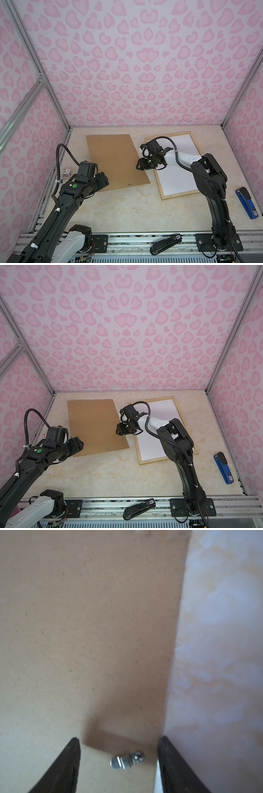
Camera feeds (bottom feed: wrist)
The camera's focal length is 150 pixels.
the small metal clip seen at <126, 759> separation from fingertips:
12 mm
